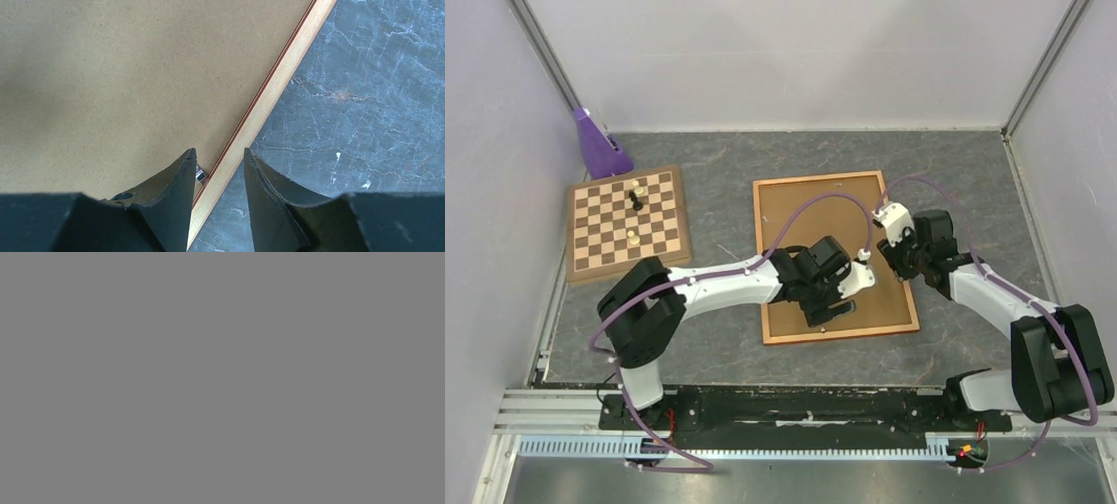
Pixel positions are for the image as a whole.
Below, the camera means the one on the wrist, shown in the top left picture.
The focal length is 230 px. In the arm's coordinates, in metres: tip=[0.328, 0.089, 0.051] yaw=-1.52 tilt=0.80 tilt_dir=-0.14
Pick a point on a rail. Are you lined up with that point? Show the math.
Rail: pixel (278, 73)
Where the gripper would land if lowered vertically: (211, 144)
Offset right in the picture ≈ 0.053 m
Offset up in the picture ≈ 0.056 m
Picture right, in the arm's axes = (cos(yaw), sin(yaw)) = (cos(-1.52), sin(-1.52)) = (0.051, -0.999)
Picture up, in the arm's axes = (-sin(yaw), cos(yaw)) = (0.999, 0.051)
Move = offset right × picture right + offset up × picture up = 0.053 × (0.051, -0.999) + 0.056 × (0.999, 0.051) = (0.059, -0.050) m
New position = tip + move = (0.328, 0.089) + (0.059, -0.050) = (0.387, 0.039) m
Length of the move = √(0.059² + (-0.050)²) = 0.077 m
Lined up (within 0.02 m)? 0.077 ≥ 0.02, so no
